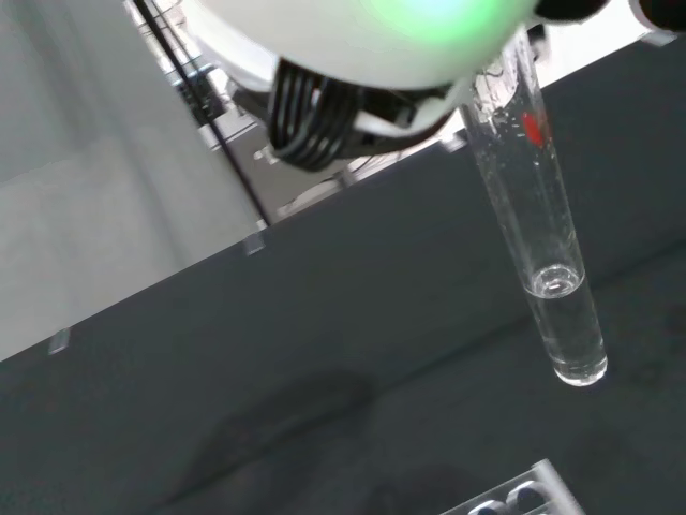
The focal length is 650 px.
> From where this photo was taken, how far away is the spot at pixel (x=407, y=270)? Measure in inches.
roughly 25.0 inches
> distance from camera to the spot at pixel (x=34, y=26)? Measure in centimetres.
roughly 100.4 centimetres
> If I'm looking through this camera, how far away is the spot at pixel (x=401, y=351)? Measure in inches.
roughly 21.9 inches
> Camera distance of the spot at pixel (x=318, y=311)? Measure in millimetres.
roughly 638 millimetres
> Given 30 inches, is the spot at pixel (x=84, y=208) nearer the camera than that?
no
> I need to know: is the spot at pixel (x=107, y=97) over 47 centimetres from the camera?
yes
